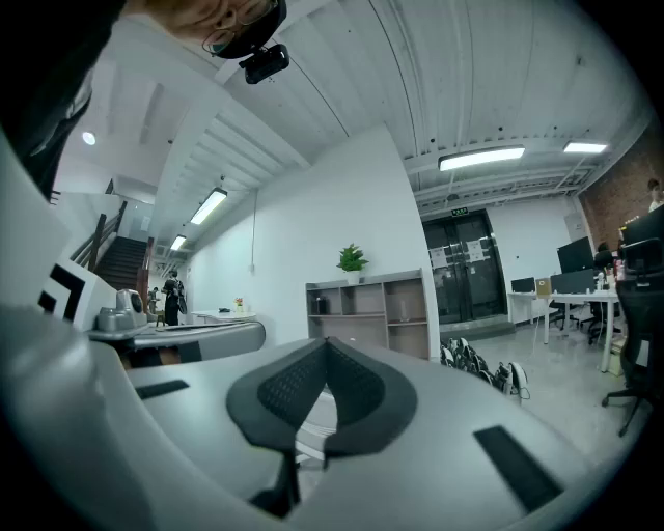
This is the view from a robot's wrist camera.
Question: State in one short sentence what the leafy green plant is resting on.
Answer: The leafy green plant is on top of the grey shelving unit.

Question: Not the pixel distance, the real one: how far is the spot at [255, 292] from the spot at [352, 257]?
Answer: 1.36 metres

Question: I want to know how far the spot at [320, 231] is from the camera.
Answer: 1.43 metres

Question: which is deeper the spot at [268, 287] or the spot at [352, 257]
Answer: the spot at [268, 287]

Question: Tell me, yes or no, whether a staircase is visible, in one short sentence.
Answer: Yes, there is a staircase on the left side of the photo.

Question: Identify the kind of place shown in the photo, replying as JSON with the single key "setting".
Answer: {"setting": "indoor office"}

